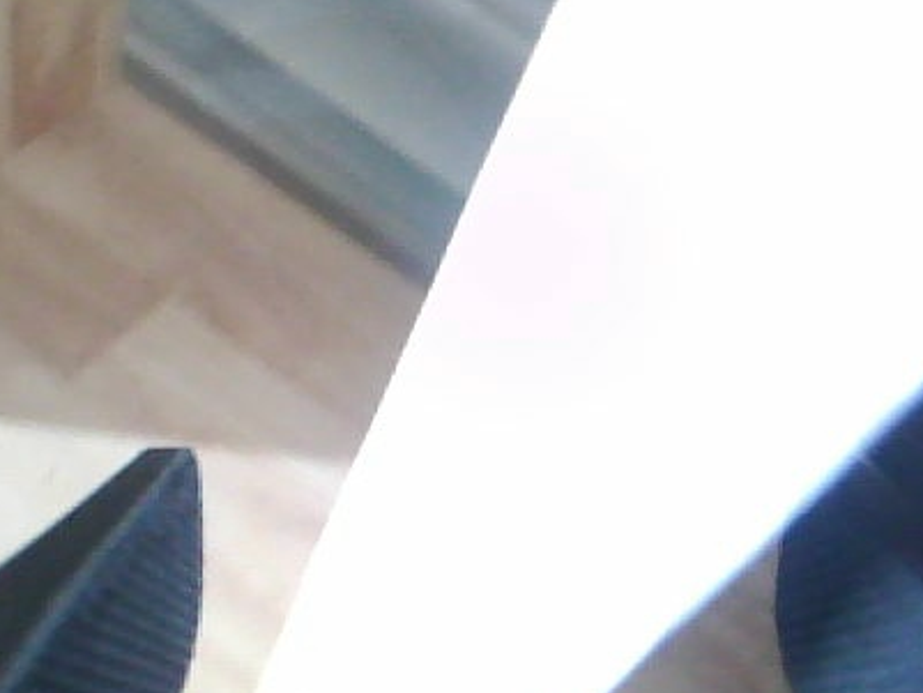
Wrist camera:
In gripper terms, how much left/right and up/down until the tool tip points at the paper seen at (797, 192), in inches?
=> right by 0.8 inches / up by 1.8 inches
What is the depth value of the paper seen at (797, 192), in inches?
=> 3.2 inches
